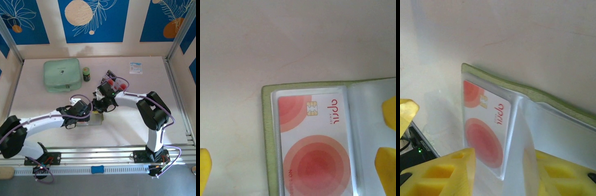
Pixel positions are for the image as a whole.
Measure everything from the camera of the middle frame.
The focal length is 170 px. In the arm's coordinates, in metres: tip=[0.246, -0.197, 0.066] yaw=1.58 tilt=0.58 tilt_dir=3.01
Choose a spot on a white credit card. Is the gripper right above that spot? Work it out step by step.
White credit card: pixel (317, 154)
Going straight down, the gripper lands at: (287, 144)
Offset right in the image ≈ 0.024 m
Offset up in the image ≈ -0.008 m
Image right, in the arm's axes = (cos(yaw), sin(yaw)) = (cos(1.58), sin(1.58)) = (-0.009, 1.000)
Image up, in the arm's axes = (-sin(yaw), cos(yaw)) = (-1.000, -0.009)
Move = offset right * image right + offset up * image up = 0.024 * (-0.009, 1.000) + (-0.008) * (-1.000, -0.009) = (0.008, 0.024) m
Target = tip + move = (0.246, -0.197) + (0.008, 0.024) = (0.254, -0.173) m
Length of the move = sqrt(0.008^2 + 0.024^2) = 0.025 m
Lined up (within 0.02 m)? 0.025 >= 0.02, so no
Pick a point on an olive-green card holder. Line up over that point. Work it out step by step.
Olive-green card holder: pixel (265, 133)
Going straight down, the gripper lands at: (287, 144)
Offset right in the image ≈ -0.019 m
Offset up in the image ≈ 0.008 m
Image right, in the arm's axes = (cos(yaw), sin(yaw)) = (cos(1.58), sin(1.58)) = (-0.009, 1.000)
Image up, in the arm's axes = (-sin(yaw), cos(yaw)) = (-1.000, -0.009)
Move = offset right * image right + offset up * image up = -0.019 * (-0.009, 1.000) + 0.008 * (-1.000, -0.009) = (-0.008, -0.019) m
Target = tip + move = (0.246, -0.197) + (-0.008, -0.019) = (0.238, -0.216) m
Length of the move = sqrt((-0.008)^2 + (-0.019)^2) = 0.021 m
Lined up already (within 0.02 m)? 0.021 >= 0.02, so no
